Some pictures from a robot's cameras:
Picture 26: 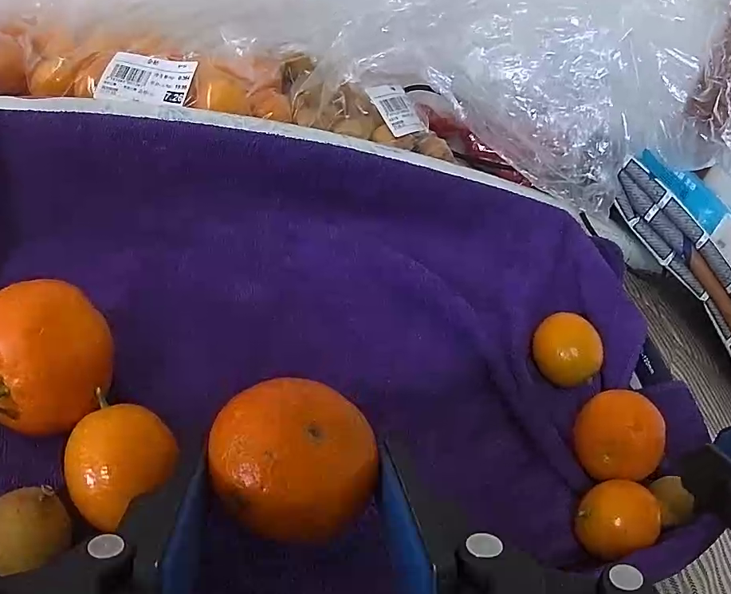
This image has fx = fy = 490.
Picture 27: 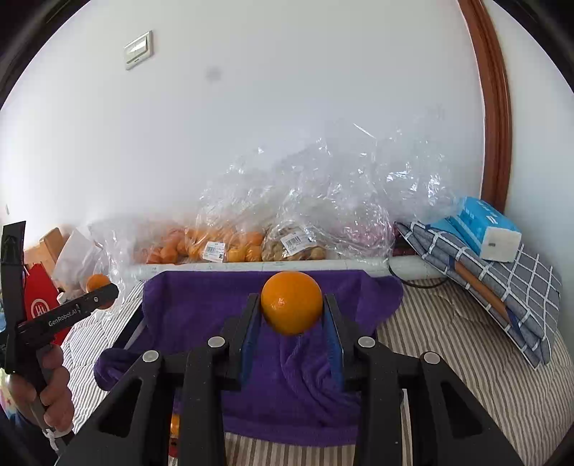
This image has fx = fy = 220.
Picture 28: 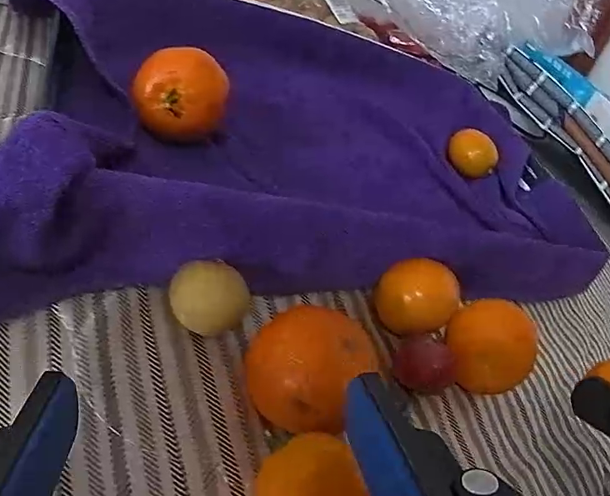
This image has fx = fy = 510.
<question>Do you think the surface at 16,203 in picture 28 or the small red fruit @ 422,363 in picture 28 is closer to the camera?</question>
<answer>the surface at 16,203 in picture 28</answer>
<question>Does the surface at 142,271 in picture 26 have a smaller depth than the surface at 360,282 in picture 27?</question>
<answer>yes</answer>
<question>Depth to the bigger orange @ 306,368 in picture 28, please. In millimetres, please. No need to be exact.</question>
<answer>139mm</answer>
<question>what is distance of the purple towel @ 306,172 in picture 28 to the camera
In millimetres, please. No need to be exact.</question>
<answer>252mm</answer>
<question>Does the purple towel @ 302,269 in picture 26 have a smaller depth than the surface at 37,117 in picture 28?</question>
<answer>no</answer>
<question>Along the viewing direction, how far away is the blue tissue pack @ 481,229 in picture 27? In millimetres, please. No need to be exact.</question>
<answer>242mm</answer>
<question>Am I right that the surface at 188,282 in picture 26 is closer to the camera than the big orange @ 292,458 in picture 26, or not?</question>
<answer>no</answer>
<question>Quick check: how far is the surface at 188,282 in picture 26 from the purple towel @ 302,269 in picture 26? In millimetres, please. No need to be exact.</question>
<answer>49mm</answer>
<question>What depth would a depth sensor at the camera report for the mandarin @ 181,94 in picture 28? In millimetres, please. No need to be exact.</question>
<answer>199mm</answer>
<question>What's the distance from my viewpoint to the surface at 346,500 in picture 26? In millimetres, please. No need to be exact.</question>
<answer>101mm</answer>
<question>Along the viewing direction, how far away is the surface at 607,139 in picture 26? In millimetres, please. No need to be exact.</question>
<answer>298mm</answer>
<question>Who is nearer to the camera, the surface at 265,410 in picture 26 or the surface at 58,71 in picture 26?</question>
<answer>the surface at 265,410 in picture 26</answer>
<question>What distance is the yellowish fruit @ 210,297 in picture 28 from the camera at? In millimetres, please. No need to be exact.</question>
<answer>154mm</answer>
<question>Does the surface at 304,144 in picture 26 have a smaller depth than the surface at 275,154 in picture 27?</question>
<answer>yes</answer>
